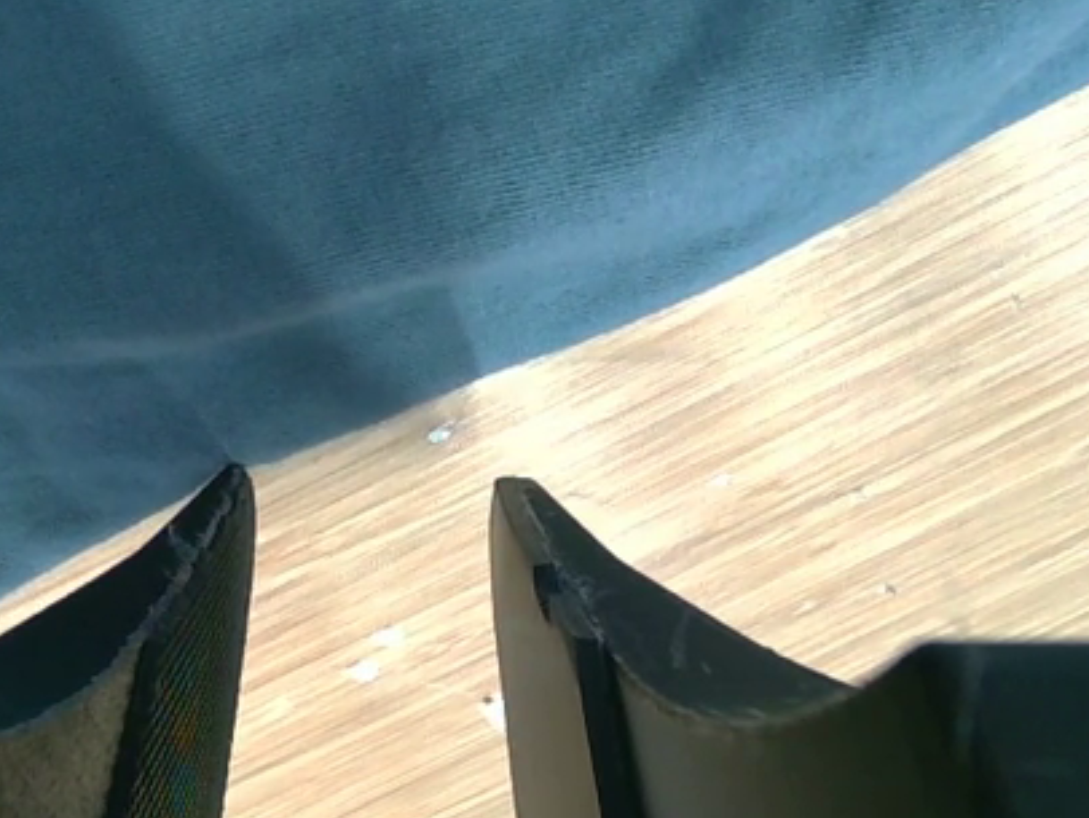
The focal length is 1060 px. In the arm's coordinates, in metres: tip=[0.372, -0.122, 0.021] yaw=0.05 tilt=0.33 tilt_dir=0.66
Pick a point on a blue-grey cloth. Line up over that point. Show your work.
Blue-grey cloth: pixel (73, 108)
Going straight down, the gripper lands at: (358, 440)
Gap right in the picture: about -0.031 m
Gap up in the picture: about 0.061 m
Picture right, in the arm's axes = (cos(yaw), sin(yaw)) = (cos(0.05), sin(0.05)) = (0.999, 0.050)
Picture up, in the arm's axes = (-sin(yaw), cos(yaw)) = (-0.050, 0.999)
Move = gap right * picture right + gap up * picture up = -0.031 * (0.999, 0.050) + 0.061 * (-0.050, 0.999) = (-0.034, 0.059) m
Target = tip + move = (0.372, -0.122) + (-0.034, 0.059) = (0.338, -0.063) m
Length of the move = sqrt((-0.034)^2 + 0.059^2) = 0.068 m
Lined up to begin with (within 0.02 m)? 0.068 >= 0.02, so no
